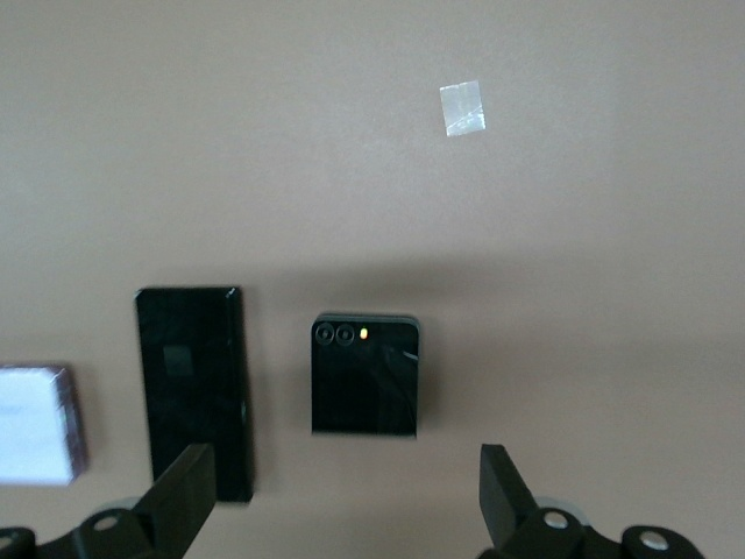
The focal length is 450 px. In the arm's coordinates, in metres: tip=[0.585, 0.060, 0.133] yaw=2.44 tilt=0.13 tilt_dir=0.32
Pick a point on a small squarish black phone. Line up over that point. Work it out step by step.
Small squarish black phone: at (364, 374)
Going straight down, the gripper lands at: (373, 342)
Gap right in the image ≈ -0.005 m
Gap up in the image ≈ -0.022 m
Image right, in the arm's axes = (cos(yaw), sin(yaw)) = (cos(2.44), sin(2.44)) = (-0.764, 0.645)
Image up, in the arm's axes = (-sin(yaw), cos(yaw)) = (-0.645, -0.764)
Move = gap right · image right + gap up · image up = -0.005 · (-0.764, 0.645) + (-0.022) · (-0.645, -0.764) = (0.018, 0.014) m
Goal = tip + move = (0.585, 0.060) + (0.018, 0.014) = (0.603, 0.074) m
Length of the move = √(0.018² + 0.014²) = 0.023 m
Already lined up (within 0.02 m)? 0.023 ≥ 0.02, so no
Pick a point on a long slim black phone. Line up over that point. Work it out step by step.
Long slim black phone: at (193, 389)
Going straight down, the gripper lands at: (373, 342)
Gap right in the image ≈ -0.126 m
Gap up in the image ≈ -0.037 m
Image right, in the arm's axes = (cos(yaw), sin(yaw)) = (cos(2.44), sin(2.44)) = (-0.764, 0.645)
Image up, in the arm's axes = (-sin(yaw), cos(yaw)) = (-0.645, -0.764)
Move = gap right · image right + gap up · image up = -0.126 · (-0.764, 0.645) + (-0.037) · (-0.645, -0.764) = (0.120, -0.053) m
Goal = tip + move = (0.585, 0.060) + (0.120, -0.053) = (0.705, 0.007) m
Length of the move = √(0.120² + (-0.053)²) = 0.131 m
Already lined up (within 0.02 m)? 0.131 ≥ 0.02, so no
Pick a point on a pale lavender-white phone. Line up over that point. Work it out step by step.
Pale lavender-white phone: at (37, 424)
Going straight down, the gripper lands at: (373, 342)
Gap right in the image ≈ -0.241 m
Gap up in the image ≈ -0.061 m
Image right, in the arm's axes = (cos(yaw), sin(yaw)) = (cos(2.44), sin(2.44)) = (-0.764, 0.645)
Image up, in the arm's axes = (-sin(yaw), cos(yaw)) = (-0.645, -0.764)
Move = gap right · image right + gap up · image up = -0.241 · (-0.764, 0.645) + (-0.061) · (-0.645, -0.764) = (0.223, -0.109) m
Goal = tip + move = (0.585, 0.060) + (0.223, -0.109) = (0.808, -0.049) m
Length of the move = √(0.223² + (-0.109)²) = 0.248 m
Already lined up (within 0.02 m)? 0.248 ≥ 0.02, so no
